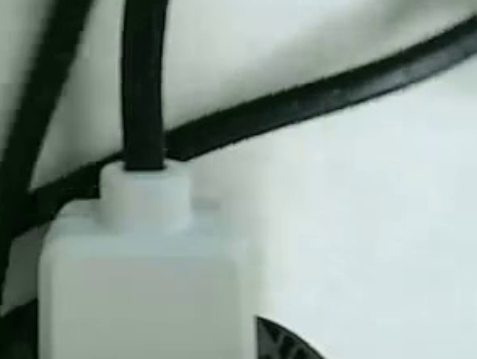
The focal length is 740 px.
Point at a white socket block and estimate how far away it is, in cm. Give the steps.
Position in the image: (142, 338)
Opposite edges: (39, 348), (256, 348)
Size in pixels = 256 − 39 = 217 px
Actual size ≈ 3.0 cm
Depth = focal length × actual size ÷ size in pixels = 740 × 3.0 ÷ 217 = 10.2 cm
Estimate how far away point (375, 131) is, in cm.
11.5
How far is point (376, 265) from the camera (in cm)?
12.6
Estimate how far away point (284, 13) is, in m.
0.106
